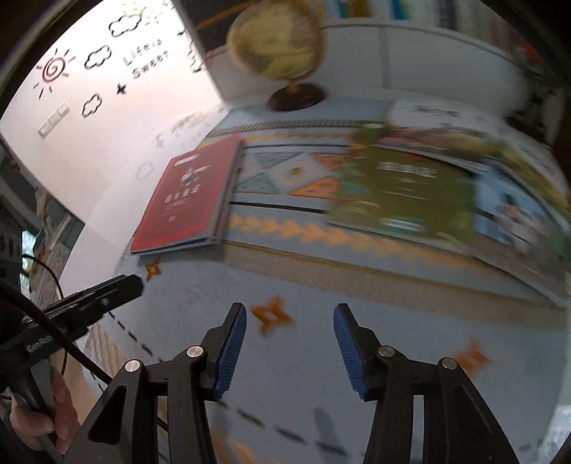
Input: Figure out whether the spot at pixel (399, 203) or the red book at (189, 200) is nearer the camera.
A) the red book at (189, 200)
B) the spot at pixel (399, 203)
Output: B
Input: Could you work out the distance between the red book at (189, 200) and the green book at (403, 189)?
A) 28.1 cm
B) 61.0 cm
Output: A
Input: I need the actual distance from the spot at pixel (281, 235) to the spot at pixel (419, 191), not the on-screen one.
A) 16.6 cm
B) 35.4 cm
Output: A
Input: How long would a straight line from the spot at pixel (368, 216) to the spot at pixel (368, 139) be?
A) 30.8 cm
B) 6.9 cm
C) 14.6 cm
D) 3.2 cm
Output: C
Input: closer to camera: the spot at pixel (368, 139) or the green book at (403, 189)?
A) the green book at (403, 189)
B) the spot at pixel (368, 139)
Output: A
